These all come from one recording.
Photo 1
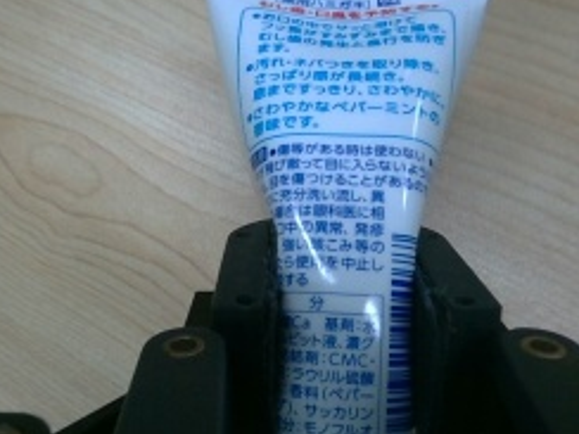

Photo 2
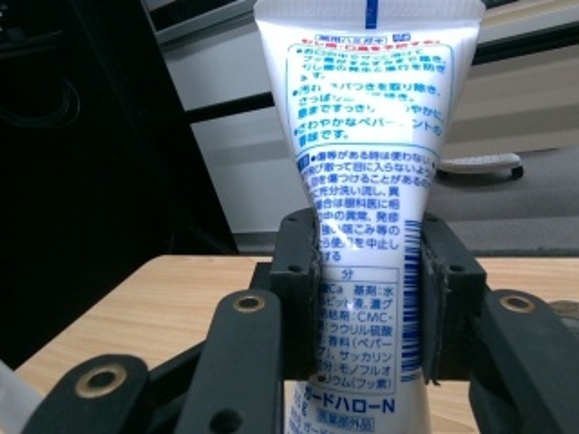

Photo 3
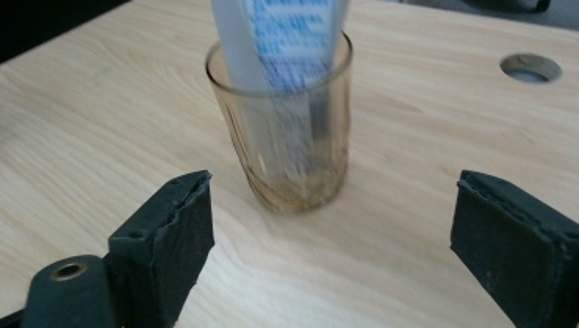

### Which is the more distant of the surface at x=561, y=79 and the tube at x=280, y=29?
The surface at x=561, y=79

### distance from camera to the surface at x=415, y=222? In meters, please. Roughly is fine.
0.21 m

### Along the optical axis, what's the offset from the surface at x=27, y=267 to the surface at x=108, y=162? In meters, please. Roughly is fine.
0.06 m

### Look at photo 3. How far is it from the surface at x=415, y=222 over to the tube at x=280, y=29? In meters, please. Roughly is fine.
0.14 m

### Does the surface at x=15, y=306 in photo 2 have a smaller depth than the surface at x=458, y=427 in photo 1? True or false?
False

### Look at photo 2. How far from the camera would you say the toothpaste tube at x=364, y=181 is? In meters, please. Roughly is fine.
0.09 m

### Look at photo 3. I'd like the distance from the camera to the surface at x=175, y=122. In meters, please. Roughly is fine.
0.31 m

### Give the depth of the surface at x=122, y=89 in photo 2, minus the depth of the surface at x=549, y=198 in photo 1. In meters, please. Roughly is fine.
1.19 m

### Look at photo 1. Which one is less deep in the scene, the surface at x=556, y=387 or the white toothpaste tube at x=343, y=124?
The surface at x=556, y=387

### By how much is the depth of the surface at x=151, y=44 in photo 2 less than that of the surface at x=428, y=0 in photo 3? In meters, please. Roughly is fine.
0.28 m

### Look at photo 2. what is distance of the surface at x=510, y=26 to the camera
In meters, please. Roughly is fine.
0.98 m

